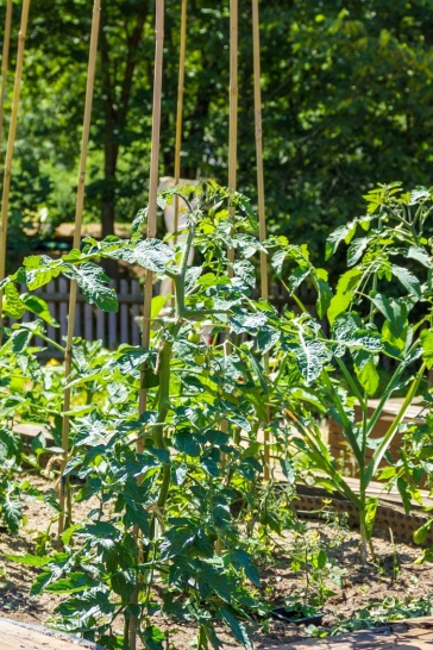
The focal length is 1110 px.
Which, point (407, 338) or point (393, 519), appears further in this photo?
point (393, 519)

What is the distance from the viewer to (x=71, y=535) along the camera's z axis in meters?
1.88

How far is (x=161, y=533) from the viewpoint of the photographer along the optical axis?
1.99 meters

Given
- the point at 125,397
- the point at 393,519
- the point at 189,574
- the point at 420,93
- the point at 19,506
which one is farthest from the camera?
the point at 420,93

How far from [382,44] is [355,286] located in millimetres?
10685

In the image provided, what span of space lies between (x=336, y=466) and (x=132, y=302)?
1136 cm

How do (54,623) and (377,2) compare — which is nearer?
(54,623)

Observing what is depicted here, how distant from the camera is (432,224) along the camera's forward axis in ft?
38.4

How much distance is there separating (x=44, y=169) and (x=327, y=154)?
77.5 ft

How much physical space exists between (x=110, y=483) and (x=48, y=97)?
61.6 feet

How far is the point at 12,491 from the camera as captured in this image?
267cm

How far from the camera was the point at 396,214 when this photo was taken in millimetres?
2494

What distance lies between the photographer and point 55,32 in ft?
55.5

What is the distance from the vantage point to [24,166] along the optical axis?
15835 mm

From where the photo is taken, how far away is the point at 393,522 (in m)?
3.23

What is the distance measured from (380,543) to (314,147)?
1163cm

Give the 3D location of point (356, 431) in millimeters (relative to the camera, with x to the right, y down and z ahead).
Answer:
(362, 277, 2900)

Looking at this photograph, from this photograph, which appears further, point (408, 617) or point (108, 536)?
point (408, 617)

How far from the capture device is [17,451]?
275 cm

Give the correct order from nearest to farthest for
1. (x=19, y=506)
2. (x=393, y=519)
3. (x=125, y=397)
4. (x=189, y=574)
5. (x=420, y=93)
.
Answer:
(x=189, y=574), (x=125, y=397), (x=19, y=506), (x=393, y=519), (x=420, y=93)

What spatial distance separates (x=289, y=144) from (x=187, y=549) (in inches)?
503

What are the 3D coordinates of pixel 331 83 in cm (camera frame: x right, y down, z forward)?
(144, -302, 1419)

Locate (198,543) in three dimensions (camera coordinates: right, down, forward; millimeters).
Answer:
(-30, 360, 1828)
